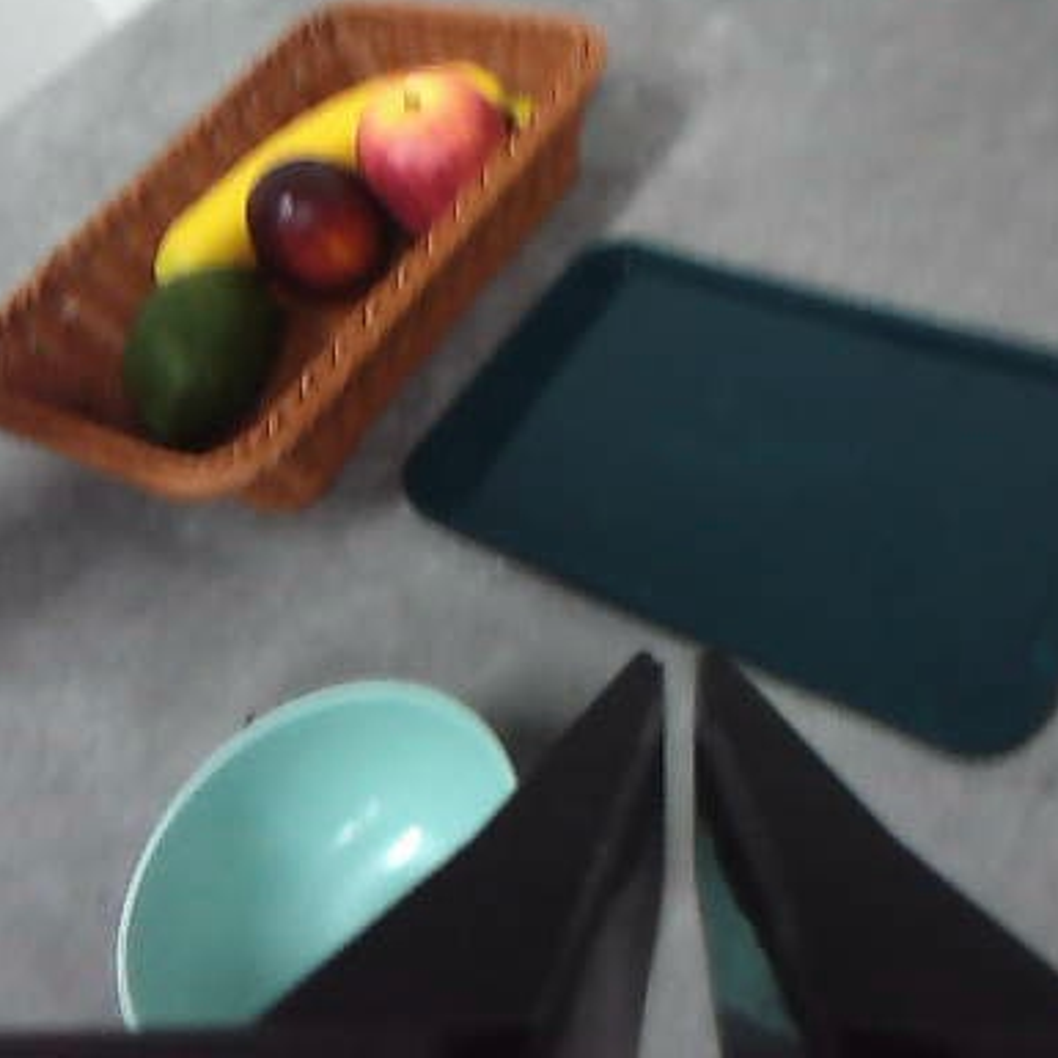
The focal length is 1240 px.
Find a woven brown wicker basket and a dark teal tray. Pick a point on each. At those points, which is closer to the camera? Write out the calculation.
Woven brown wicker basket: at (37, 372), depth ≈ 55.6 cm
Dark teal tray: at (886, 507), depth ≈ 44.5 cm
Compare the depths: 44.5 < 55.6
Answer: dark teal tray
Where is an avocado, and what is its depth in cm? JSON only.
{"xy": [201, 344], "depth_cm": 52.0}
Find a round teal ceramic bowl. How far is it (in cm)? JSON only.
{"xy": [350, 790], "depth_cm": 39.3}
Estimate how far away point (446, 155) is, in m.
0.55
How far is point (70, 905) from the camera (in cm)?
42.4
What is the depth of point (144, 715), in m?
0.47
